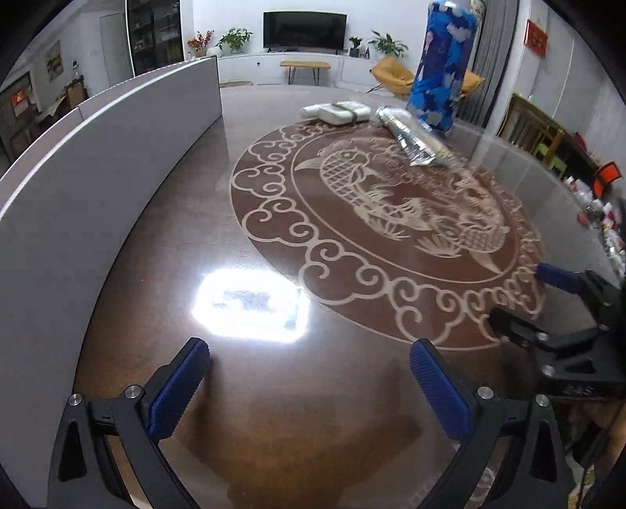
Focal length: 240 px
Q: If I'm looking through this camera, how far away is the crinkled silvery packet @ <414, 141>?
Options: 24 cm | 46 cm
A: 24 cm
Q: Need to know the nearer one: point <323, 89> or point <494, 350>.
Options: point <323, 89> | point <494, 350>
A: point <494, 350>
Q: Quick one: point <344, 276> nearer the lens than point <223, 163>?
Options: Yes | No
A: Yes
